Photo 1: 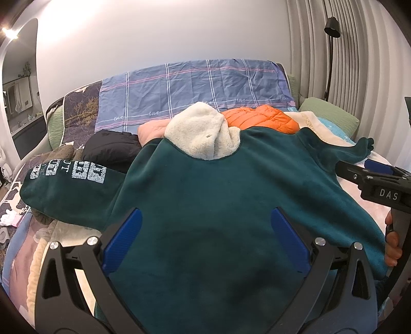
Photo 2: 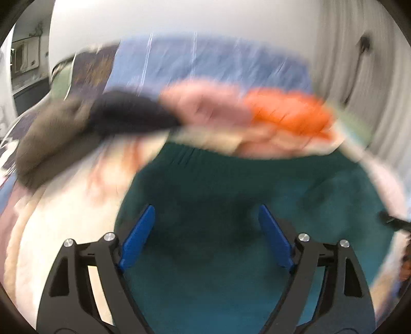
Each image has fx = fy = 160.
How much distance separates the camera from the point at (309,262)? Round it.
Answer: The depth is 5 cm.
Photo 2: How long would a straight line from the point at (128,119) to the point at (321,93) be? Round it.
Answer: Somewhere around 175 cm.
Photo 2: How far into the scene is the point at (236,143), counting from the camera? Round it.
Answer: Somewhere near 35 cm.
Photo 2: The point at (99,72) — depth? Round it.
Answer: Roughly 81 cm from the viewpoint.
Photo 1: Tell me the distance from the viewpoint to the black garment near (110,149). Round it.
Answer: It's 39 cm away.
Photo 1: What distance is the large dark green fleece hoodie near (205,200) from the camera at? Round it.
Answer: I'd estimate 31 cm.
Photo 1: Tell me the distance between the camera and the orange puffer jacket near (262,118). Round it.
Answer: Estimated at 51 cm.
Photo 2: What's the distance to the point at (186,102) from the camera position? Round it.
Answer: 33 cm.
